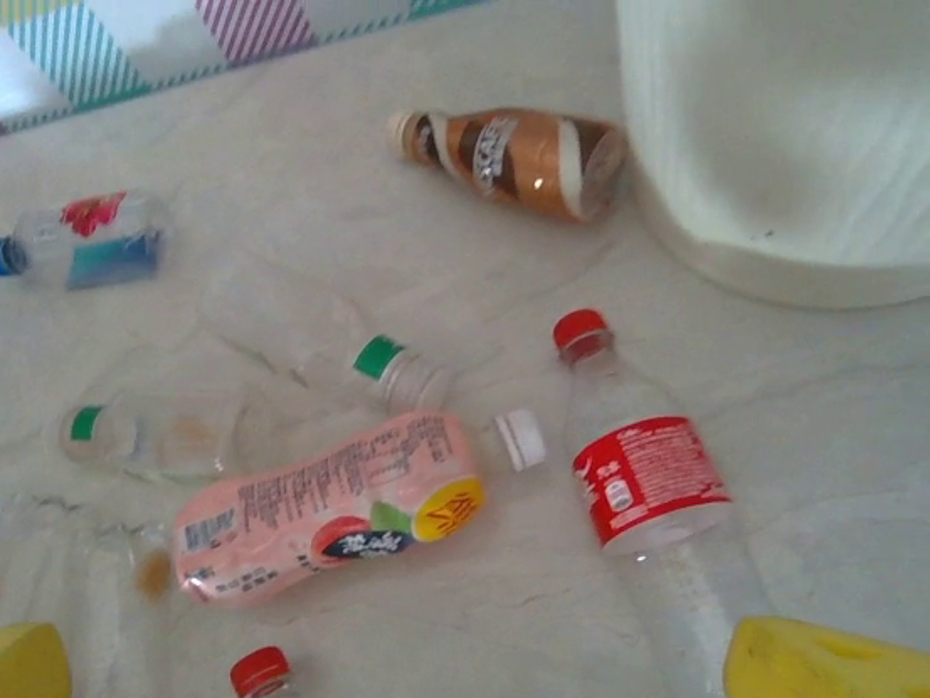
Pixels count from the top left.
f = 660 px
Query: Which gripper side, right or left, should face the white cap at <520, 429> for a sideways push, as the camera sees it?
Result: Right
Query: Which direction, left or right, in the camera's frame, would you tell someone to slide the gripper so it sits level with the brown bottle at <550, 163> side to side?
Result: Right
